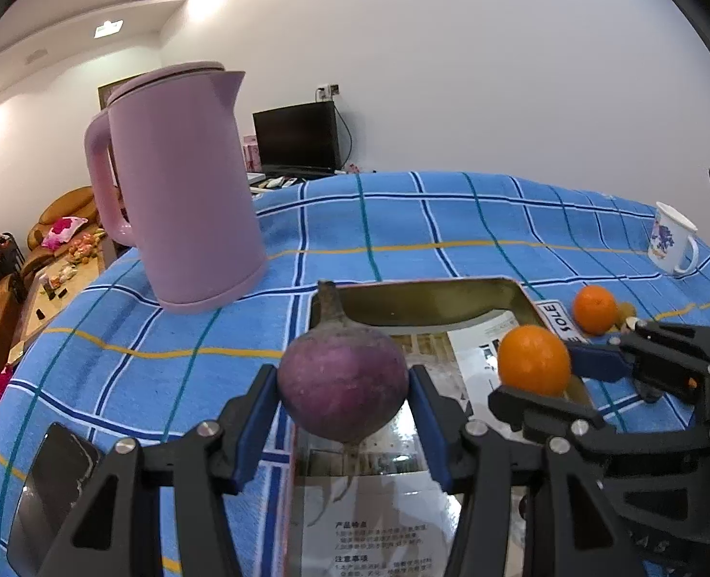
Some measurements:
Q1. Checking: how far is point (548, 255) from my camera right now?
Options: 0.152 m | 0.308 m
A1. 0.308 m

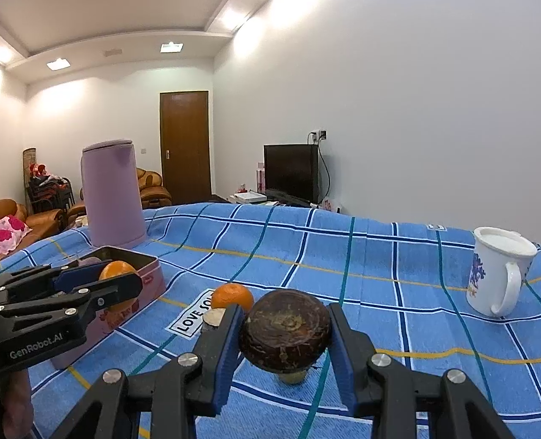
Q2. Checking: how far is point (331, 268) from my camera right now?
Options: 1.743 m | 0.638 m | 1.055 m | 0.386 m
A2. 0.386 m

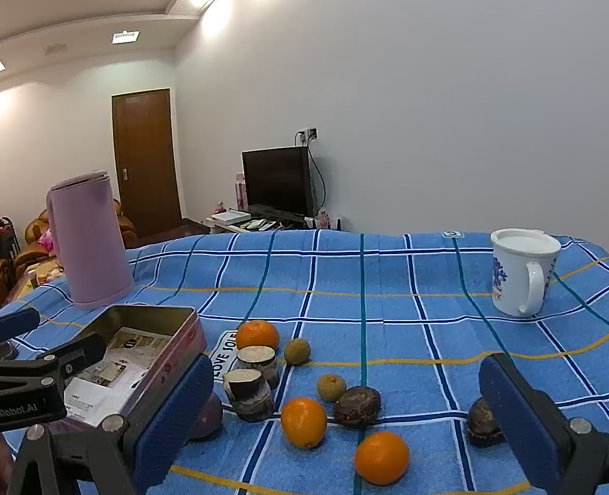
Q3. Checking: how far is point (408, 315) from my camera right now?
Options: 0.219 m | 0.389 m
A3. 0.389 m

